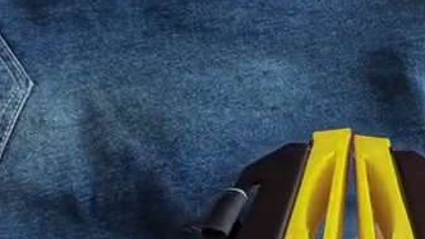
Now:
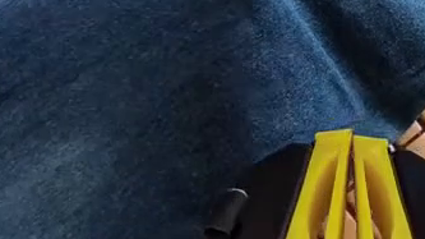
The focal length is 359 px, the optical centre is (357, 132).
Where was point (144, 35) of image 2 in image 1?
[364, 8]
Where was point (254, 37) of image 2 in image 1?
out of view
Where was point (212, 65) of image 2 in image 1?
[406, 48]
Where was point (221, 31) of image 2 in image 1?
[414, 29]
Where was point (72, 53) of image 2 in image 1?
out of view
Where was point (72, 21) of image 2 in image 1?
out of view
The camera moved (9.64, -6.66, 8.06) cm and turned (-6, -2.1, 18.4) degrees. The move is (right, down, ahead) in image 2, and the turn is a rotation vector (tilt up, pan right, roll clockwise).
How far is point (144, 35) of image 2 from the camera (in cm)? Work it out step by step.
Match in image 1: (364, 8)
Lens distortion: too large to triangulate
Depth by eye ~ 17.3 cm
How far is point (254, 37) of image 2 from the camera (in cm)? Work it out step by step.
Match in image 1: out of view, so can't triangulate
Depth by eye ~ 18.6 cm
